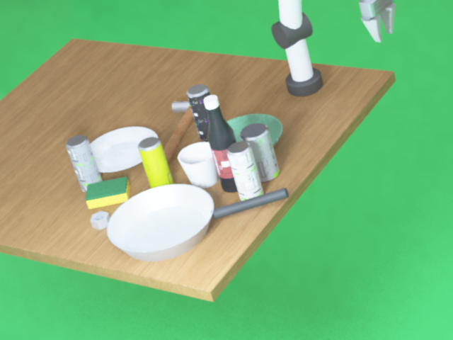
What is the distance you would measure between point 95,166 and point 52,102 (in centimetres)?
49.4

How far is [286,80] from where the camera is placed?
3208 millimetres

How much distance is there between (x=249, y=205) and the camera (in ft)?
9.100

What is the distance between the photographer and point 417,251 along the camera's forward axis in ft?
12.167

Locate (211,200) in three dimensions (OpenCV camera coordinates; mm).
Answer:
(-33, 67, 2835)

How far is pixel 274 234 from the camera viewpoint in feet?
12.911

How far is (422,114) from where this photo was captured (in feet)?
14.055

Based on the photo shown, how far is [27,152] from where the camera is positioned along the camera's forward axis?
3283 mm

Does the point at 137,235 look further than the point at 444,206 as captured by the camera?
No

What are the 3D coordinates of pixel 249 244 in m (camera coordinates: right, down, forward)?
(0.048, 0.157, 2.750)

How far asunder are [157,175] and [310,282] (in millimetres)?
914

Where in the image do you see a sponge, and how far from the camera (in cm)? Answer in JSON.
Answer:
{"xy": [107, 193], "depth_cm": 298.7}

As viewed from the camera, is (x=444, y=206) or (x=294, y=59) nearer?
(x=294, y=59)

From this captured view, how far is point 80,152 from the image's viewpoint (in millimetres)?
2993

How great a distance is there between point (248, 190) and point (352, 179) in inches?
50.14

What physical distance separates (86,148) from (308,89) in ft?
1.864

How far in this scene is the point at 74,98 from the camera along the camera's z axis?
11.346 ft

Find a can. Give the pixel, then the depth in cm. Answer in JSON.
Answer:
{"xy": [83, 161], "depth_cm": 300.6}

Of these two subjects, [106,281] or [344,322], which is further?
[106,281]
